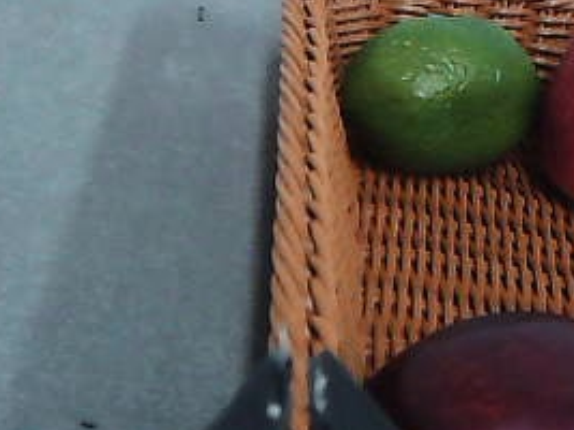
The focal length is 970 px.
**Would you say the basket at [312, 218] sits under 0.11 meters away from the camera? Reply YES or NO.**
NO.

**Estimate the distance between the camera and pixel [173, 41]. Answer in m.**
~0.436 meters.

**the depth at the green avocado-like fruit at [437, 93] in m?**
~0.332 meters.

**depth check: pixel [452, 138] beyond pixel [312, 413]? Reply YES or NO.**
YES.

**For this image, determine the depth of pixel [263, 188]. Answer in m.**
~0.360 meters.

**I need the actual distance from the basket at [312, 218] to the green avocado-like fruit at [437, 93], not the on-screen one. Answer in m.**
~0.107 meters.

**For the log: distance between pixel [263, 188] and pixel [312, 413] in m?**
~0.251 meters.

